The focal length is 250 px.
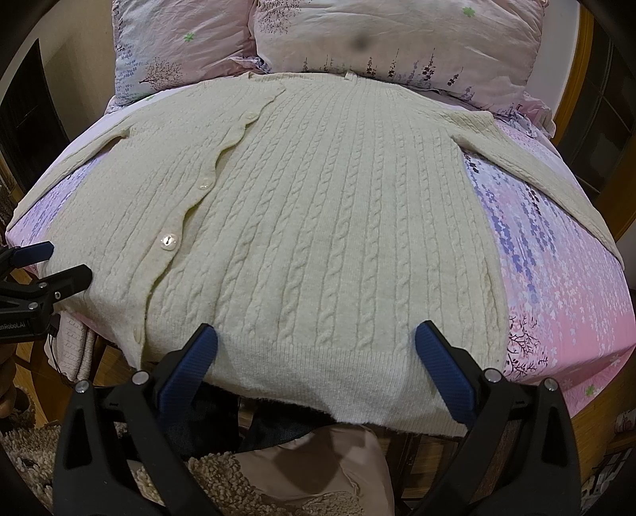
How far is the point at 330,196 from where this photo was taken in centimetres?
15.3

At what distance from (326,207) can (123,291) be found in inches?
5.38

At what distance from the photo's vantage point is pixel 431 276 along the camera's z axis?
0.405 ft

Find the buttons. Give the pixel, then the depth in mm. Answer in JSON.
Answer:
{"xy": [169, 239], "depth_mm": 130}

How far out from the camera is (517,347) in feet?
0.338

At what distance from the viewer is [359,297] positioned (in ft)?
0.380

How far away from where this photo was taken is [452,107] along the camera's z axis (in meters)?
0.313

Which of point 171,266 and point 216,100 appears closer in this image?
point 171,266

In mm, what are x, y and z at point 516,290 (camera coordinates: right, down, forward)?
(137, 21, 124)

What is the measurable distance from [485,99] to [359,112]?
31.8 cm

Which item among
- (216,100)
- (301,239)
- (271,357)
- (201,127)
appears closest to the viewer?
(271,357)

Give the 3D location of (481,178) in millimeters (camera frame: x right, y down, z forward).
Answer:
(163, -81, 191)

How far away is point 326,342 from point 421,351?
44 millimetres

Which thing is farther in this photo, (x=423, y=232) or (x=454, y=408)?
(x=423, y=232)

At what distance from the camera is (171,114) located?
259 millimetres

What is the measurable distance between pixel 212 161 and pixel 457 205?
19.5cm

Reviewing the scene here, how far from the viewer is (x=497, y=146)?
0.774 feet

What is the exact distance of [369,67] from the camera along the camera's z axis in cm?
31.8
